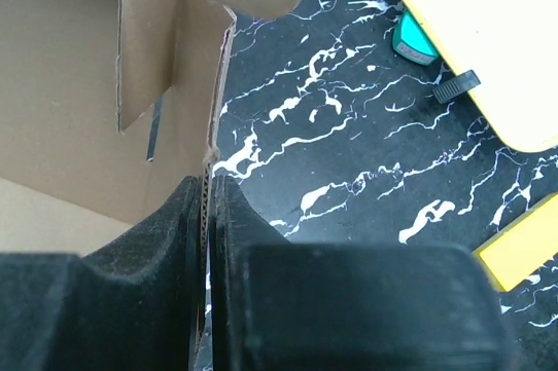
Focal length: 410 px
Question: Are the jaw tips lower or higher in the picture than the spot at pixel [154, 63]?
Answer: lower

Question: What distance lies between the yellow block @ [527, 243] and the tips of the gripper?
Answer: around 25.6 centimetres

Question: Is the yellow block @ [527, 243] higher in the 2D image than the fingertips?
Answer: no

